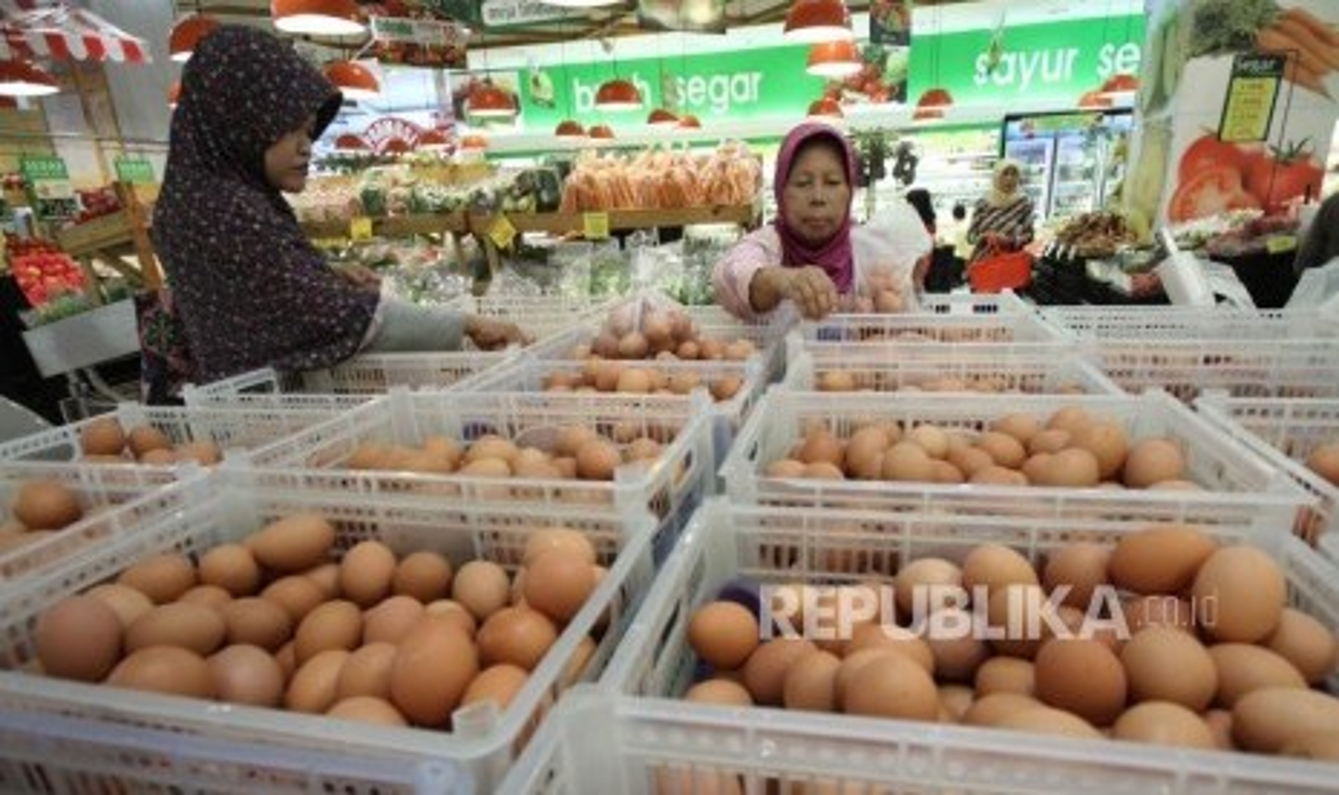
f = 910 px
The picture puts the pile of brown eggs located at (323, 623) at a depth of 78 centimetres.
